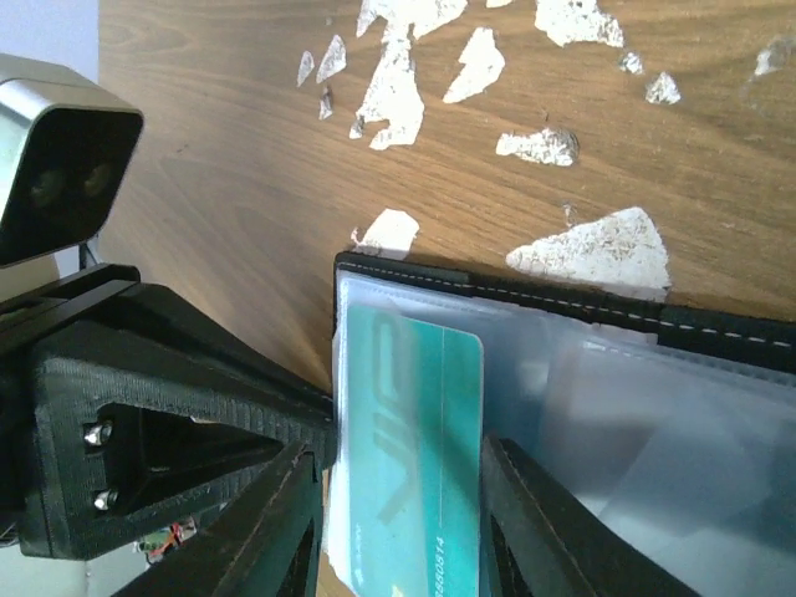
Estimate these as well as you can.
Input: Looking at the wrist feed, should the fingers be moved up or down to point at the card holder seen at (644, 404)? Tell me briefly.
Output: Up, in the image.
Input: What forward advance puts the fingertips level with the teal card seen at (413, 372) in m? Answer in a sentence.
Output: It's 0.03 m.
Input: How far away from the viewer does the card holder seen at (644, 404) sit in m? Tell me briefly.
Output: Around 0.08 m.
Input: Give the horizontal offset in the image from the fingertips to the card holder seen at (644, 404). Report lengths in m. Answer in a sentence.
Output: It's 0.04 m to the right.
